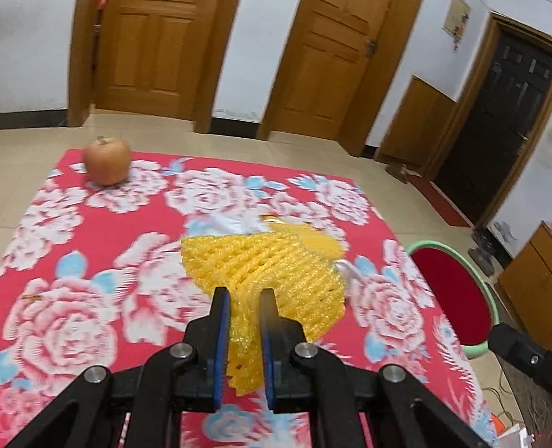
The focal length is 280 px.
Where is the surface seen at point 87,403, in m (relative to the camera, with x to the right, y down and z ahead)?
(-0.043, 0.043, 0.046)

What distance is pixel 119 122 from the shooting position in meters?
1.620

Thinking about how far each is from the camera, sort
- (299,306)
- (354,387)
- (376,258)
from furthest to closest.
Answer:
(376,258) > (299,306) > (354,387)

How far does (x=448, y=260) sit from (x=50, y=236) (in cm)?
66.7

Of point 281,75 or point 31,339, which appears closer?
point 31,339

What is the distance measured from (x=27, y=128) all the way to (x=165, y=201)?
1856mm

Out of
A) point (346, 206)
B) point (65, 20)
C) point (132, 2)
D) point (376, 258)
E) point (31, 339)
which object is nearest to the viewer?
point (31, 339)

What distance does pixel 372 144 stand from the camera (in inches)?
93.97

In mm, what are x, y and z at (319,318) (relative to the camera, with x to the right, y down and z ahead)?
(23, 48, 138)

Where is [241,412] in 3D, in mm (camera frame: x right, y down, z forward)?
(-23, 147, 184)

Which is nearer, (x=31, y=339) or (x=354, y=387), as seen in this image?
(x=354, y=387)

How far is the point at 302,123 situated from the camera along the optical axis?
2.283m

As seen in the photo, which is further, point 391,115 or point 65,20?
point 391,115

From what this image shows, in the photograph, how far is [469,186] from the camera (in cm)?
232.7

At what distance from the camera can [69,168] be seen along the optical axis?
13.16 inches

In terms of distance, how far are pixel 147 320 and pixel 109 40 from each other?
2.061 meters

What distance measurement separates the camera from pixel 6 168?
963 mm

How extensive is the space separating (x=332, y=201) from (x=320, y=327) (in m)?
0.362

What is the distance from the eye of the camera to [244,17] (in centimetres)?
136.9

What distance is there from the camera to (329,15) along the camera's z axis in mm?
1676

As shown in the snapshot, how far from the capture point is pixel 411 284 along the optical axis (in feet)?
1.235

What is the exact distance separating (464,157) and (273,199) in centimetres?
281.3

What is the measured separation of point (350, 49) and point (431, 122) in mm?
1066
